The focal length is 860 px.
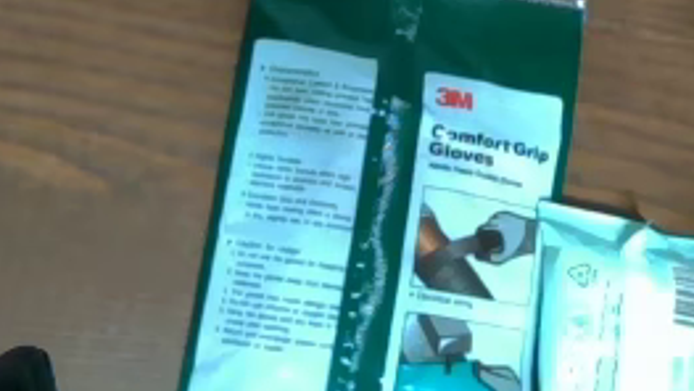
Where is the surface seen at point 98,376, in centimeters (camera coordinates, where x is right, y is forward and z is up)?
(-9.1, 33.2, -6.6)

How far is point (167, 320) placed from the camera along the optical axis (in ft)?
1.101

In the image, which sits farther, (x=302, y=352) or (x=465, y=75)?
(x=465, y=75)

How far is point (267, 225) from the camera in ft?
1.080

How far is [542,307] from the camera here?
329mm

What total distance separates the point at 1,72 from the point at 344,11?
13.8cm

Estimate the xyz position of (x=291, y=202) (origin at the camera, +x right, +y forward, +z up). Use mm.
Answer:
(-21, 331, -2)

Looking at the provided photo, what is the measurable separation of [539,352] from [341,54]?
139mm

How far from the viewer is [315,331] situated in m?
0.323

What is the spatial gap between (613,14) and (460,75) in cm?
7.8

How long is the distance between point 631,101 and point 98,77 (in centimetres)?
22.1

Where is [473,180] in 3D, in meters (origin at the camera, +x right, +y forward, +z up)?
(0.050, 0.338, 0.006)

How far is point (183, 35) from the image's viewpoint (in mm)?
349

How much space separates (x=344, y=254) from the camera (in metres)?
0.328

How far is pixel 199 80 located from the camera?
1.138ft

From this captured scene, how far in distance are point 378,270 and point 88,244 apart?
0.111 m

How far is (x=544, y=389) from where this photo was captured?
0.318 metres

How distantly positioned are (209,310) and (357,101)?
3.80 inches

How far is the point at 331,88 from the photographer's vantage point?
0.340 meters
